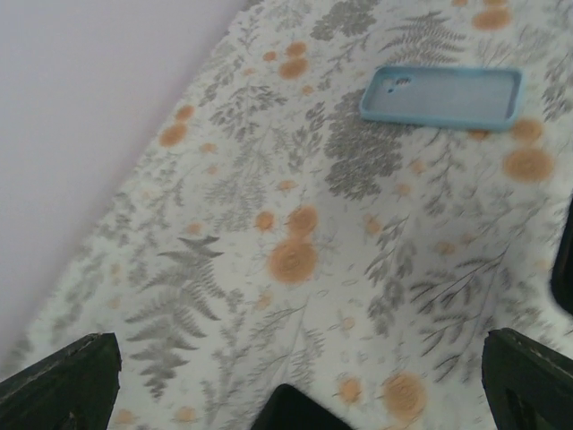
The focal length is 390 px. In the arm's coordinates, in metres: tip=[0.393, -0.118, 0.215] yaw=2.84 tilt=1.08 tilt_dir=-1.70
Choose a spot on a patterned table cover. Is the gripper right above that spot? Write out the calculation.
Patterned table cover: at (319, 244)
Going straight down, the gripper lands: below the image
Offset right in the image ≈ -0.044 m
Offset up in the image ≈ 0.155 m
Image right, in the arm's axes = (cos(yaw), sin(yaw)) = (cos(2.84), sin(2.84)) = (-0.955, 0.297)
Image up, in the arm's axes = (-sin(yaw), cos(yaw)) = (-0.297, -0.955)
Move = offset right · image right + offset up · image up = -0.044 · (-0.955, 0.297) + 0.155 · (-0.297, -0.955) = (-0.004, -0.161) m
Goal = tip + move = (0.393, -0.118) + (-0.004, -0.161) = (0.389, -0.279) m
Length of the move = √((-0.004)² + (-0.161)²) = 0.161 m
Lined up (within 0.02 m)? 0.161 ≥ 0.02, so no
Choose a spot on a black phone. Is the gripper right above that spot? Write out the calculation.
Black phone: at (290, 412)
Going straight down, the gripper lands: below the image
Offset right in the image ≈ -0.071 m
Offset up in the image ≈ 0.017 m
Image right, in the arm's axes = (cos(yaw), sin(yaw)) = (cos(2.84), sin(2.84)) = (-0.955, 0.297)
Image up, in the arm's axes = (-sin(yaw), cos(yaw)) = (-0.297, -0.955)
Move = offset right · image right + offset up · image up = -0.071 · (-0.955, 0.297) + 0.017 · (-0.297, -0.955) = (0.063, -0.037) m
Goal = tip + move = (0.393, -0.118) + (0.063, -0.037) = (0.456, -0.155) m
Length of the move = √(0.063² + (-0.037)²) = 0.073 m
Lined up (within 0.02 m)? 0.073 ≥ 0.02, so no
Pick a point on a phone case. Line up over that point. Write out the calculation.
Phone case: at (451, 98)
Going straight down, the gripper lands: below the image
Offset right in the image ≈ 0.104 m
Offset up in the image ≈ 0.299 m
Image right, in the arm's axes = (cos(yaw), sin(yaw)) = (cos(2.84), sin(2.84)) = (-0.955, 0.297)
Image up, in the arm's axes = (-sin(yaw), cos(yaw)) = (-0.297, -0.955)
Move = offset right · image right + offset up · image up = 0.104 · (-0.955, 0.297) + 0.299 · (-0.297, -0.955) = (-0.188, -0.255) m
Goal = tip + move = (0.393, -0.118) + (-0.188, -0.255) = (0.205, -0.373) m
Length of the move = √((-0.188)² + (-0.255)²) = 0.317 m
Already lined up (within 0.02 m)? 0.317 ≥ 0.02, so no
